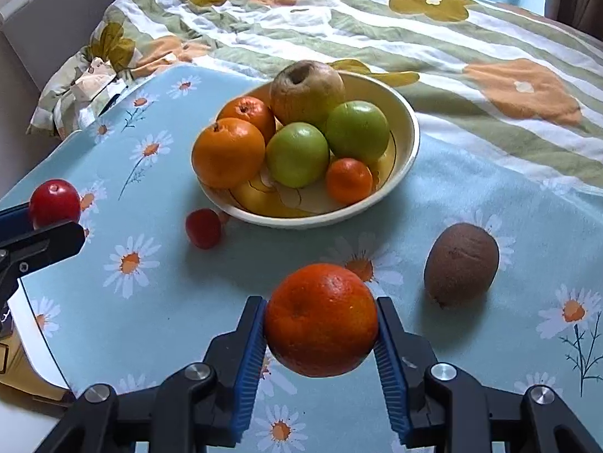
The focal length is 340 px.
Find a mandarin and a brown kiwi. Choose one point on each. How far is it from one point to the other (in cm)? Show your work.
Mandarin: pixel (321, 318), depth ~ 9.8 cm
Brown kiwi: pixel (460, 264), depth ~ 20.3 cm
Offset across the image ~ 9.1 cm
Depth offset = 20.3 - 9.8 = 10.5 cm
Distance = sqrt(offset across the image**2 + depth offset**2) = sqrt(9.1**2 + 10.5**2) = 13.9 cm
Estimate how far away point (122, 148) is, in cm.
38.3
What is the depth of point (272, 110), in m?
0.302
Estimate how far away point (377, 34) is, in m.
0.801
